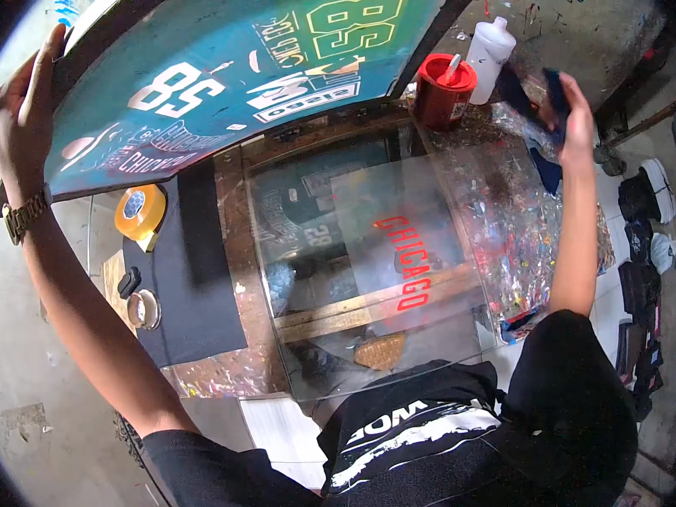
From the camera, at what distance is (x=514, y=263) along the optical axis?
419mm

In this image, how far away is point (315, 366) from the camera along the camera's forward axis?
17.84 inches

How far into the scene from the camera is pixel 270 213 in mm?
717

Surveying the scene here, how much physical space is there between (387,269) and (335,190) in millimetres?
316

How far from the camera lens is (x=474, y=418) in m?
0.224

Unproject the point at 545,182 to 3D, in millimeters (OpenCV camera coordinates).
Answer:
(456, -159, 424)

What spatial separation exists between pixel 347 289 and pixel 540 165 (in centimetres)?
51.1

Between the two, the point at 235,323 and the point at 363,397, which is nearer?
the point at 363,397

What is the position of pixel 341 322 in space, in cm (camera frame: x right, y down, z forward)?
(0.6, 12.5, 46.2)

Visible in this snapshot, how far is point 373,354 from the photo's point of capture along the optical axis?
617 millimetres

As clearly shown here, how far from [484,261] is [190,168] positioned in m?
0.687

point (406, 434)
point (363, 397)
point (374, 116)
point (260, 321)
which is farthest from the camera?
point (374, 116)

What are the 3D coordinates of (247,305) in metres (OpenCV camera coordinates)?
(-0.179, 0.102, 0.487)

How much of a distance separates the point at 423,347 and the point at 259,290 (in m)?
0.358

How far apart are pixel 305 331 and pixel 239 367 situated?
0.169 metres

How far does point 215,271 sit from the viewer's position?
1.658ft

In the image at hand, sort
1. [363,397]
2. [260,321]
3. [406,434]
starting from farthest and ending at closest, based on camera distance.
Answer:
[260,321] → [363,397] → [406,434]

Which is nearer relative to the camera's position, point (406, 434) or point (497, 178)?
point (406, 434)

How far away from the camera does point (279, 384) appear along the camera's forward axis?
1.488 ft

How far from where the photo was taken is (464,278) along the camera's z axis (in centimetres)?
43.6

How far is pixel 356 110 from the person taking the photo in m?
0.502

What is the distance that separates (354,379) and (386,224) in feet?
1.162
